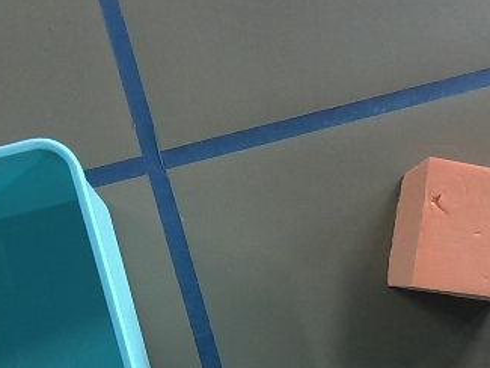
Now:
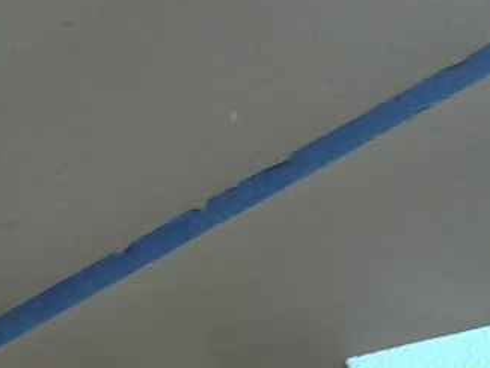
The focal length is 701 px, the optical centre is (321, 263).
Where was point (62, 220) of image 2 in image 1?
out of view
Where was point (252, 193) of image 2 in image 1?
out of view
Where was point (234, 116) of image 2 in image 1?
out of view
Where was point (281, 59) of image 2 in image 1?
out of view
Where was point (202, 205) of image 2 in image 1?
out of view
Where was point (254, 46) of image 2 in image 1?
out of view
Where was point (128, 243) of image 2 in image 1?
out of view
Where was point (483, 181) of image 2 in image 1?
out of view
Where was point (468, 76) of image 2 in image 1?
out of view
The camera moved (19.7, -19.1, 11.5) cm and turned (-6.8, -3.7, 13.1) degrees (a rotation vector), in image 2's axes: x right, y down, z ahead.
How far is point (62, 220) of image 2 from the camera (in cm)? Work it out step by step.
Same point in image 1: out of view, so can't triangulate
Depth by eye: about 24.9 cm
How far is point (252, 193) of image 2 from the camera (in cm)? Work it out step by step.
Same point in image 1: out of view, so can't triangulate
Depth by eye: about 25.3 cm
